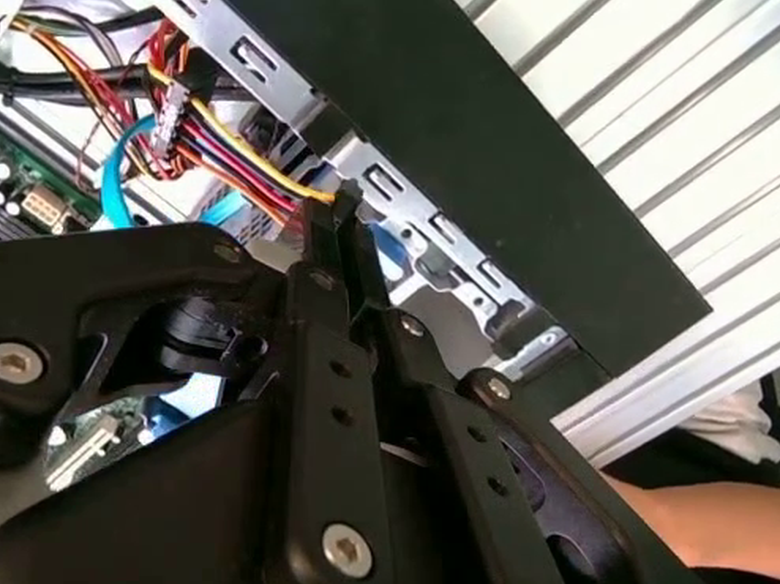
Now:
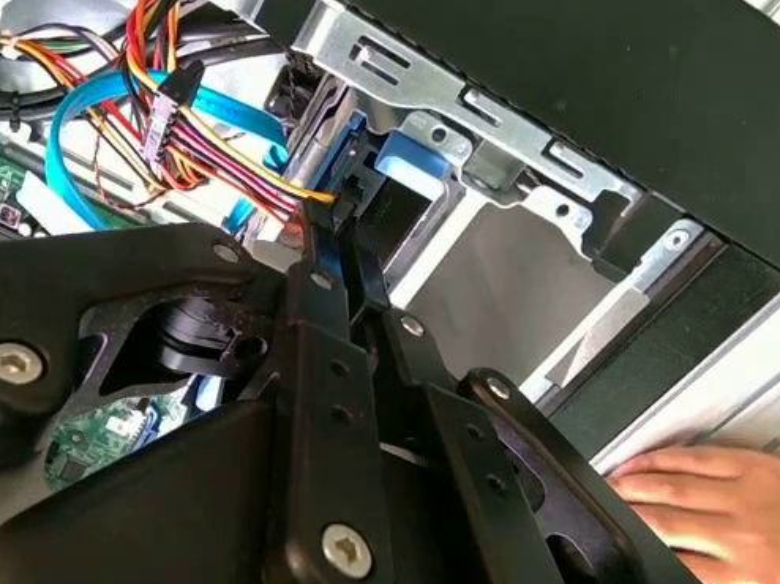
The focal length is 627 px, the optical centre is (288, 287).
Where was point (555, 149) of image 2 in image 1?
[486, 265]
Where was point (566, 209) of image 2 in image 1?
[481, 300]
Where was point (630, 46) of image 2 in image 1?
[551, 215]
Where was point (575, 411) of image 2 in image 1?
hidden
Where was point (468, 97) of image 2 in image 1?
[437, 219]
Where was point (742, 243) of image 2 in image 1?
[590, 352]
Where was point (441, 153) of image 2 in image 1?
[404, 246]
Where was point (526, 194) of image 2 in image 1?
[456, 284]
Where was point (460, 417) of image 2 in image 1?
on the gripper
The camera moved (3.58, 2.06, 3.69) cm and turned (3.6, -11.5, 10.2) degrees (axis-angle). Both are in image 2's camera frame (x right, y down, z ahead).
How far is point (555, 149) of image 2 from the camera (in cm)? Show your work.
Match in image 1: (486, 265)
Lens distortion: small
Without the rotation = (486, 265) rotated by (-3.6, 11.5, -10.2) degrees = (630, 255)
Parallax in y = 255 - 149 = 106 px
Pixels from centre = 255 - 287 = -32 px
Depth = (focal length · move down - pixels from centre · move ahead) / parallax = (627 · 2.06 - (-32) · 3.69) / 106 = (1291.62 - (-118.08)) / 106 = 1409.7 / 106 = 13.3 cm
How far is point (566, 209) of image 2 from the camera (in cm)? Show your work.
Match in image 1: (481, 300)
Lens distortion: small
Without the rotation = (481, 300) rotated by (-3.6, 11.5, -10.2) degrees = (633, 293)
Parallax in y = 293 - 209 = 84 px
Pixels from centre = 293 - 287 = 6 px
Depth = (focal length · move down - pixels from centre · move ahead) / parallax = (627 · 2.06 - 6 · 3.69) / 84 = (1291.62 - 22.14) / 84 = 1269.48 / 84 = 15.1 cm
